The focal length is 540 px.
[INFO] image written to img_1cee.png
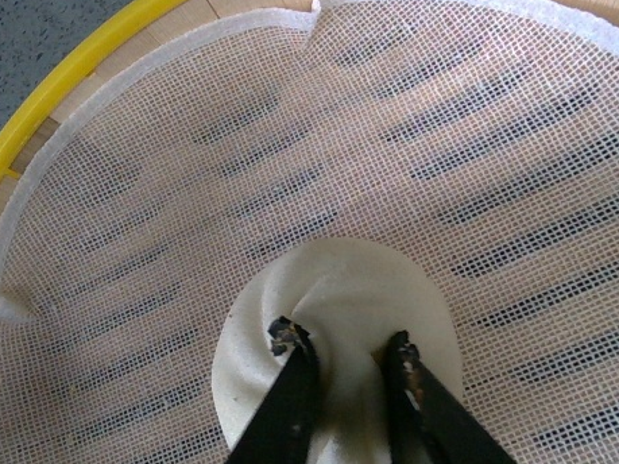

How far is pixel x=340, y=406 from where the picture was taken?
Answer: Maybe 8.7 cm.
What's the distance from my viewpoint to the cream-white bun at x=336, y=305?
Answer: Roughly 9.3 cm from the viewpoint.
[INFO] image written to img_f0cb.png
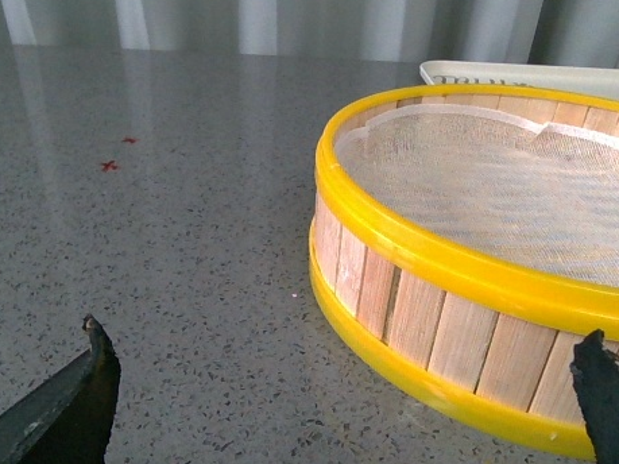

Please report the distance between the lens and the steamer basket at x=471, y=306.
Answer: Depth: 17.5 cm.
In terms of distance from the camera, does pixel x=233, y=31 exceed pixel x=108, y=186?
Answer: Yes
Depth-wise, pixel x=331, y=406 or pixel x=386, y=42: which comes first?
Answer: Pixel x=331, y=406 is nearer.
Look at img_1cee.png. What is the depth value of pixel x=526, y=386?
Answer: The depth is 12.2 cm.
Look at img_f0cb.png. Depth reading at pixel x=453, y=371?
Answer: 19.0 cm.
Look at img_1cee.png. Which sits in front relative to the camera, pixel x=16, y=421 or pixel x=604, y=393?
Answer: That would be pixel x=604, y=393.
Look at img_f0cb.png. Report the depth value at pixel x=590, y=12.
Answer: It's 66.8 cm away.
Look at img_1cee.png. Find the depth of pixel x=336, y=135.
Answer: About 15.2 cm from the camera.
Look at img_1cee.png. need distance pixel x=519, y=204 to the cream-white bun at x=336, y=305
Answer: Estimated: 6.6 cm.
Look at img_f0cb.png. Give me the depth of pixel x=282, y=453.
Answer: Maybe 18.0 cm.
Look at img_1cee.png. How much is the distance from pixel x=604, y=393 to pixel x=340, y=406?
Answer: They're about 6.7 cm apart.
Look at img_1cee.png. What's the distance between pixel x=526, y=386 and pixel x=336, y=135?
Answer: About 8.1 cm apart.
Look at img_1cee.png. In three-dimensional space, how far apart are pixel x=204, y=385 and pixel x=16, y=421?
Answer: My estimate is 5.2 cm.
